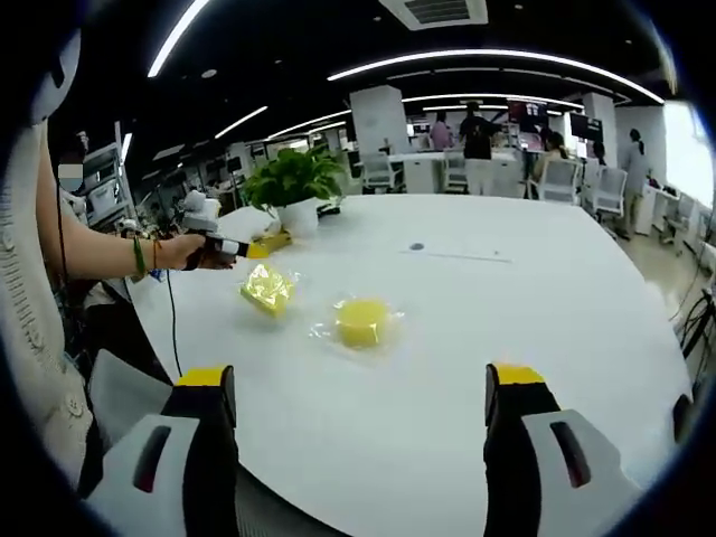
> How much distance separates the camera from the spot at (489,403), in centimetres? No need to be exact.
Roughly 8 centimetres.
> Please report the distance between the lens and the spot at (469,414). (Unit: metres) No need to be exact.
Roughly 0.22 metres.
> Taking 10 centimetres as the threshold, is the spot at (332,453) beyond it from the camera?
Yes.
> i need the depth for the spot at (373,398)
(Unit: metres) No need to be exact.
Roughly 0.27 metres.
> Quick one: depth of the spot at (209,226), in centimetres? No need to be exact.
Roughly 37 centimetres.
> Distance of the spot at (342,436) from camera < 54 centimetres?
Yes.
